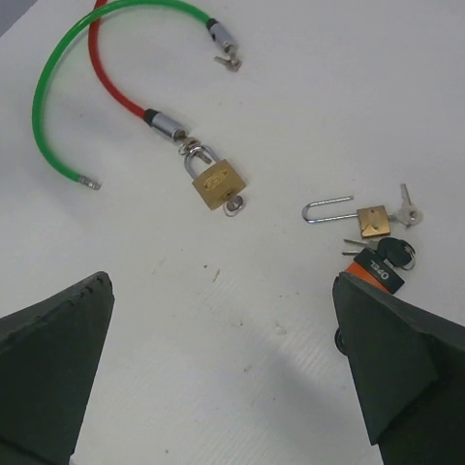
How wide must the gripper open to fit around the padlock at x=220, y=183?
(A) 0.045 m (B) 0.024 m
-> (A) 0.045 m
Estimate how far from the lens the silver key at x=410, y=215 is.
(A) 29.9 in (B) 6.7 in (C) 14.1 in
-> (C) 14.1 in
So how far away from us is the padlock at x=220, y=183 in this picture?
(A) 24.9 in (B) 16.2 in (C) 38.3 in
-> (B) 16.2 in
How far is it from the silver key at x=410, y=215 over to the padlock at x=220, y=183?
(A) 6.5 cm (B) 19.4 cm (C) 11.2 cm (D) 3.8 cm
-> (B) 19.4 cm
